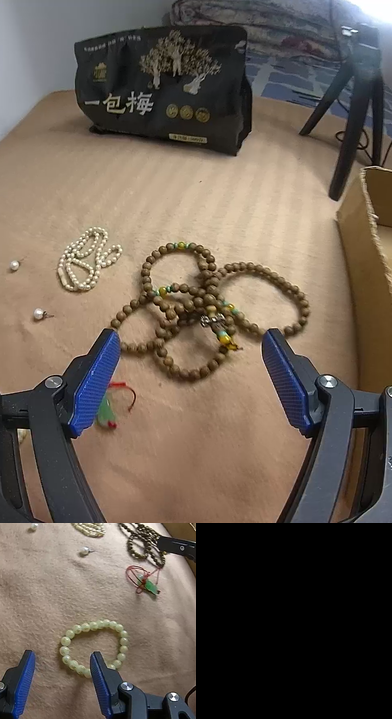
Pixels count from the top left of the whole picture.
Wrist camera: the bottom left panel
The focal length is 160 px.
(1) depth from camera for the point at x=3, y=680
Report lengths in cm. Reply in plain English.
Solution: In camera coordinates, the point at x=3, y=680 has a depth of 7.4 cm.
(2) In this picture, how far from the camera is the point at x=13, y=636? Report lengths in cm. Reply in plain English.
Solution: The point at x=13, y=636 has a depth from the camera of 11.3 cm.
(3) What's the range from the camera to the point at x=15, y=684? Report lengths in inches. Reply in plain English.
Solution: From where the picture was taken, the point at x=15, y=684 is about 2.8 in away.
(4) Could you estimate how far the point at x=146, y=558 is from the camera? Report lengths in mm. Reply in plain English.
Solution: The z-distance from the camera to the point at x=146, y=558 is 216 mm.
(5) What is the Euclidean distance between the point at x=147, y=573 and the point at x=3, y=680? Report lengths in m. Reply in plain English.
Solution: A string stretched from the point at x=147, y=573 to the point at x=3, y=680 would measure 0.200 m.
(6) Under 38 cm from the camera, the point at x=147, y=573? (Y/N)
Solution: Y
